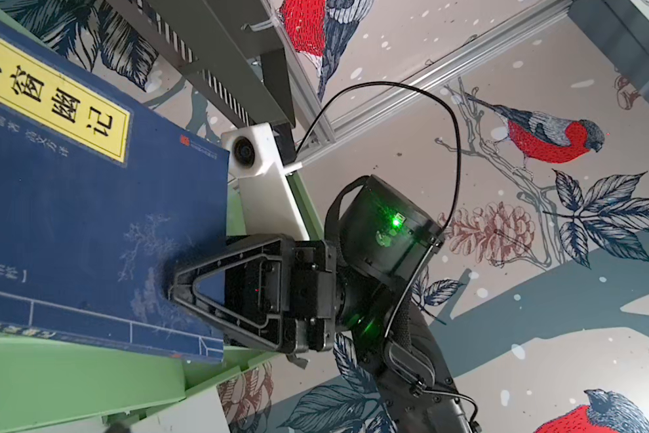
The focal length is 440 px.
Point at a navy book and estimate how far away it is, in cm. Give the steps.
Location: (16, 202)
Opposite edges: (2, 332), (51, 50)
Apparent size = √((51 − 2)² + (332 − 50)²) = 286 px
True size ≈ 12.1 cm
Distance from the camera = focal length × true size / apparent size = 440 × 12.1 / 286 = 18.6 cm
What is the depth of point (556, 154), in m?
0.81
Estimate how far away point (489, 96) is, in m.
0.89
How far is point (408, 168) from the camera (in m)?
0.92
